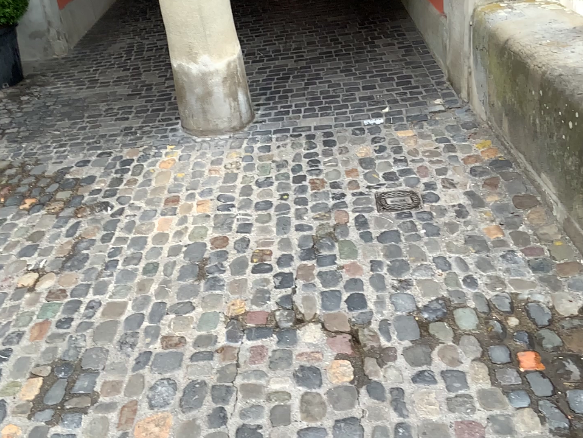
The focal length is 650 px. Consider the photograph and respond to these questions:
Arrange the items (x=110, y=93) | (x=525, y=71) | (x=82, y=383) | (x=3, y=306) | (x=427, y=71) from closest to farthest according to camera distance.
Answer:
(x=82, y=383) → (x=3, y=306) → (x=525, y=71) → (x=427, y=71) → (x=110, y=93)

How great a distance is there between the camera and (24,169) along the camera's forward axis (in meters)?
3.76

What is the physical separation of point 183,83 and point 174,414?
7.36 feet

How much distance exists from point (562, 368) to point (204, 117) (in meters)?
2.44

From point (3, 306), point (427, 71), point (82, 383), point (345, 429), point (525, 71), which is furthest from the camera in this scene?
point (427, 71)

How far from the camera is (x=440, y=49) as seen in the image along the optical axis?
433 centimetres

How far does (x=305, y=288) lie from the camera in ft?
8.29

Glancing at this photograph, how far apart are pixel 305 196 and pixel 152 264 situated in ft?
2.65

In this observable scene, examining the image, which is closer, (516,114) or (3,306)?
(3,306)

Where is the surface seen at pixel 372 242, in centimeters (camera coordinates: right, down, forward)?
(34, 10, 275)

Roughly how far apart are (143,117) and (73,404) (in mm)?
2500

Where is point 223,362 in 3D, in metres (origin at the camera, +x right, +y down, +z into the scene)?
(-0.23, 0.49, 2.21)

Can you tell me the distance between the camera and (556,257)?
99.3 inches

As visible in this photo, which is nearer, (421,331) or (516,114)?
(421,331)

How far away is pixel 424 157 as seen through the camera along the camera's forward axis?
3.33 meters

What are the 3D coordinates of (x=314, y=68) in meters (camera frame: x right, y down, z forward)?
(0.16, -1.04, 4.57)

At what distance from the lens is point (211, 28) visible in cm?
358

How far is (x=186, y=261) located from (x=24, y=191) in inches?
51.2

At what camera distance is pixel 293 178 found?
329cm

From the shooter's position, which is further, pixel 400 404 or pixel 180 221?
pixel 180 221

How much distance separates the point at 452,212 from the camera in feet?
9.44

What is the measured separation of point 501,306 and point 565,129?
0.73 m

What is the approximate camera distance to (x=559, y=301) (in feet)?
7.62
